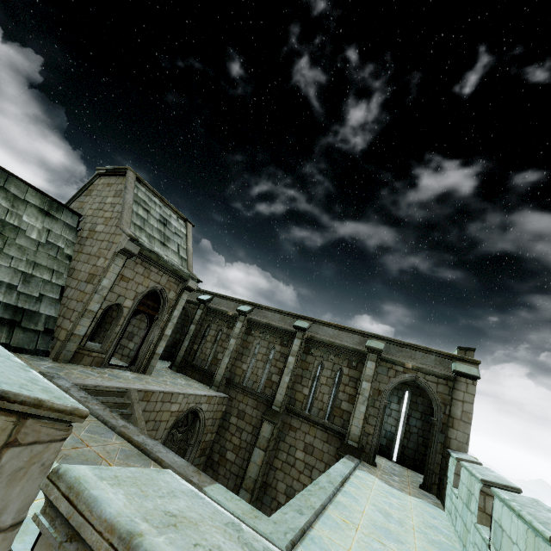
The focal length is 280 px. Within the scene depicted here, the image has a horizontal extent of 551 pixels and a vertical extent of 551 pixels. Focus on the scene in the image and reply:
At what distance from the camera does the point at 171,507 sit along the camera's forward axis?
1089mm

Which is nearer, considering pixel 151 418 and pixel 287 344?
pixel 151 418

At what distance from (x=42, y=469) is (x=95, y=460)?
359 centimetres

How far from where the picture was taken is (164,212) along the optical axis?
14250 mm

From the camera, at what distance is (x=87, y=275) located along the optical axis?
34.7 ft

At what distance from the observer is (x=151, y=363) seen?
41.4 ft

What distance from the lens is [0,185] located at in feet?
32.4

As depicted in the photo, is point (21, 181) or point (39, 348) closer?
point (39, 348)

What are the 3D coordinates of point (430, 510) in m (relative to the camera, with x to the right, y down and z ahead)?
(4.65, 7.03, 8.25)

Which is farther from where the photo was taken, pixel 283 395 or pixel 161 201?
pixel 161 201

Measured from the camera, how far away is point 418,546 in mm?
5652

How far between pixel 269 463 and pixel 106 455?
33.0 feet

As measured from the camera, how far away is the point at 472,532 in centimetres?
573

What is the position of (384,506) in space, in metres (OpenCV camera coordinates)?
(2.82, 5.99, 7.14)

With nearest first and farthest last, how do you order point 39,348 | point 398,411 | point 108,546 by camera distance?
1. point 108,546
2. point 39,348
3. point 398,411

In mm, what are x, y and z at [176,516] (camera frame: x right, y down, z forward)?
(-370, 907, 1035)

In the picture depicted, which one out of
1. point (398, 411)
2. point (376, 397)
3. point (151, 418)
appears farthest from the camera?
point (398, 411)

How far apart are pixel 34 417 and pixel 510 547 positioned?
6.24 m

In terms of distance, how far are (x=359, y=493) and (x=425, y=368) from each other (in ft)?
20.5

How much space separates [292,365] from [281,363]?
0.84m

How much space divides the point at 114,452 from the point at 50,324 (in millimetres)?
7302

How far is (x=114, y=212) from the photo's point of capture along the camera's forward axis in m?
11.7

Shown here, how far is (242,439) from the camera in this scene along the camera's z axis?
1361 centimetres
